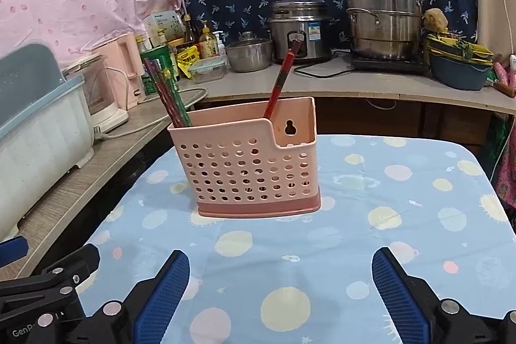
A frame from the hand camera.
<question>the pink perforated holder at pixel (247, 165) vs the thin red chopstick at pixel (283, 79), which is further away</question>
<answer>pink perforated holder</answer>
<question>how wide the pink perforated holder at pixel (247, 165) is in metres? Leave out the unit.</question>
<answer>0.177</answer>
